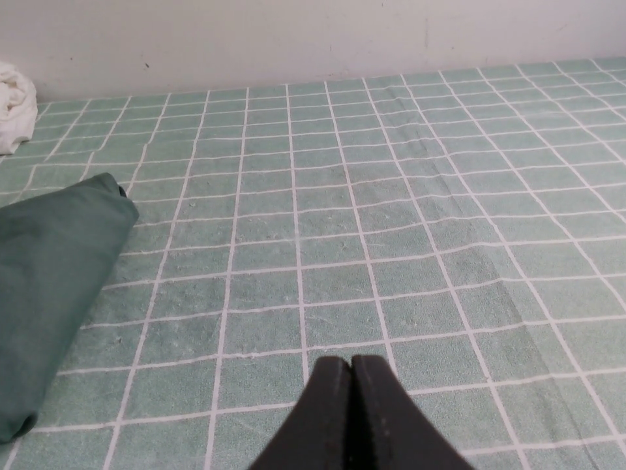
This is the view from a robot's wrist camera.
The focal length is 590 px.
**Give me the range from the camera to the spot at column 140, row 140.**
It's 0.619 metres away.

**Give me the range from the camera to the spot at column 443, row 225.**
It's 0.443 metres away.

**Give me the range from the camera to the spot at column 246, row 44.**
It's 0.725 metres away.

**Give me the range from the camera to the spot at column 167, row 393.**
It's 0.319 metres away.

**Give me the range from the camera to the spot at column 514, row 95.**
It's 0.662 metres away.

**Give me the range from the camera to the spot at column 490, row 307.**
It's 0.359 metres away.

